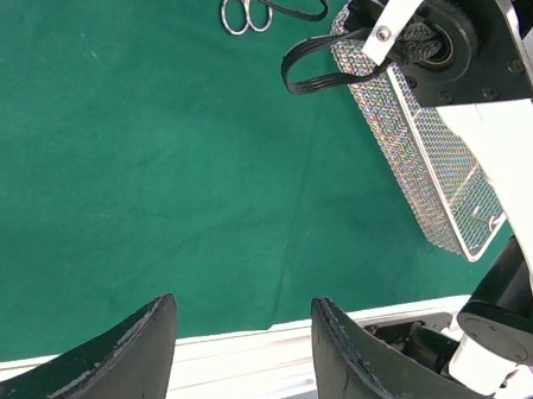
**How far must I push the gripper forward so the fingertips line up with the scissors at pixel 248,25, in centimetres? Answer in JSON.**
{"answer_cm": 29.4}

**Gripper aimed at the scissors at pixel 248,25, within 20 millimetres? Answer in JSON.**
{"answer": false}

